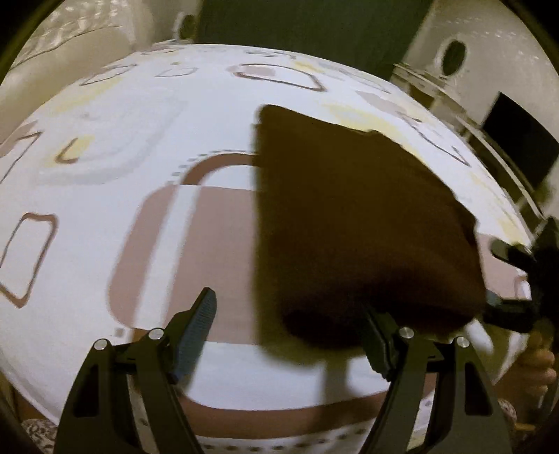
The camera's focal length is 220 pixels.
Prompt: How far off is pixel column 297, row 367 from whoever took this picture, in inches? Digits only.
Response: 3.8

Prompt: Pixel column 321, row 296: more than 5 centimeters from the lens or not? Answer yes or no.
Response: yes

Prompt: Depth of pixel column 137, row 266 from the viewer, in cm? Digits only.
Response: 11.1

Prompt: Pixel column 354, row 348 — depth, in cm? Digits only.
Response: 10.8

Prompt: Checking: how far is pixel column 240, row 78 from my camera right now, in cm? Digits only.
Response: 37.8

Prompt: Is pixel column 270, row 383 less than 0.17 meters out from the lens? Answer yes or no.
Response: yes

